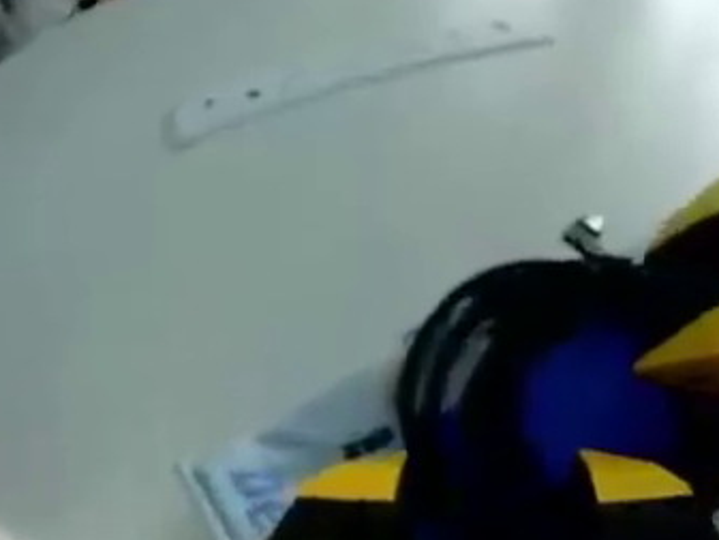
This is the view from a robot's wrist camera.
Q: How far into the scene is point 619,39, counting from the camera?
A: 11.8 in
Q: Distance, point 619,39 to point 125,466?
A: 17.1 in
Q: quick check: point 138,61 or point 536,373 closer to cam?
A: point 536,373
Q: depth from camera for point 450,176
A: 8.4 in
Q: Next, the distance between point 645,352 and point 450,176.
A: 4.9 in
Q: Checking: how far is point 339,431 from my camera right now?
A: 5.3 in
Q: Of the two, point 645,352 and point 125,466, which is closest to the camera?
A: point 645,352
